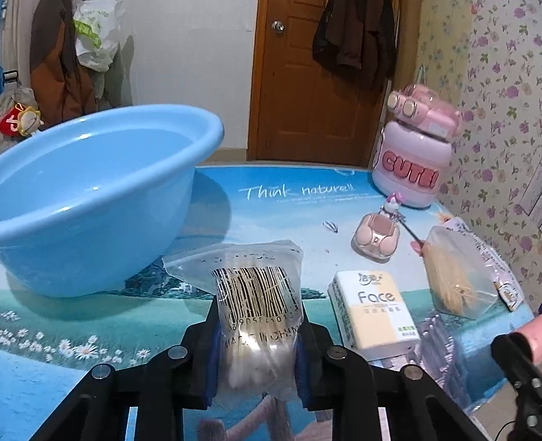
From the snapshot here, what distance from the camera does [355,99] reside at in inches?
59.25

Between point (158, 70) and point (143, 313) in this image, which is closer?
point (143, 313)

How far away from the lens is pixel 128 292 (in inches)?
6.32

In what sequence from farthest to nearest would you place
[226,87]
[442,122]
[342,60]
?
[226,87] > [342,60] > [442,122]

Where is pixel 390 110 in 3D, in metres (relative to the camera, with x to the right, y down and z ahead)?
(0.160, -0.148, 0.295)

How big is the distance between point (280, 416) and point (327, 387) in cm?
7.2

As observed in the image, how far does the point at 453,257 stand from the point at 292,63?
1485mm

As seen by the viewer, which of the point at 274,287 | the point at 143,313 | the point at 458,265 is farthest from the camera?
the point at 458,265

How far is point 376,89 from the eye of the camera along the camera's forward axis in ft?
4.61

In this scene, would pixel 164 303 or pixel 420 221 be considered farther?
pixel 420 221

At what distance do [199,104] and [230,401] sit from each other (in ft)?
5.22

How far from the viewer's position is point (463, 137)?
99.3cm

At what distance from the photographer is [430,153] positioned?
0.26 m

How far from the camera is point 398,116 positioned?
283mm

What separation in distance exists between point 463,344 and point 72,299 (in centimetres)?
30.8

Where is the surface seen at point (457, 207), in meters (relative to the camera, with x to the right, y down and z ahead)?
(0.965, -0.085, 1.073)

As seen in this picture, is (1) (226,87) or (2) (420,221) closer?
(2) (420,221)

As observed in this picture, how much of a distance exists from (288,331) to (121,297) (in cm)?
13.1

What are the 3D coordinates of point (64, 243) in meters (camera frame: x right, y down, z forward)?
(-0.097, 0.009, 0.092)

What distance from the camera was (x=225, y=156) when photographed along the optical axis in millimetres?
1637

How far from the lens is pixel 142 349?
128 millimetres

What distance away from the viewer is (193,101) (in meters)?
1.39

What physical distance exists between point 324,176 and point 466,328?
0.27 meters
